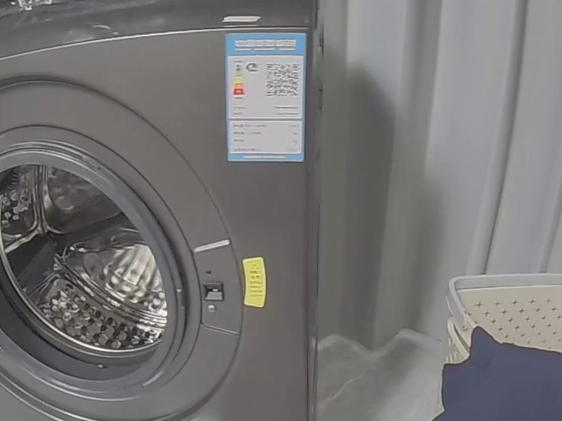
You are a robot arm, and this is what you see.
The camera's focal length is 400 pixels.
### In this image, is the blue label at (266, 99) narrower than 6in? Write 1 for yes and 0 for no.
1

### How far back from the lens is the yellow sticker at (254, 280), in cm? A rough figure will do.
The camera is 39cm from the yellow sticker at (254, 280).

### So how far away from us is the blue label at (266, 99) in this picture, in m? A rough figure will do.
The camera is 0.32m from the blue label at (266, 99).

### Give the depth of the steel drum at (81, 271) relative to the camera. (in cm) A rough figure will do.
Around 71cm.

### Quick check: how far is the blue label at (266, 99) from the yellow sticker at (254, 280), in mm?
approx 173mm

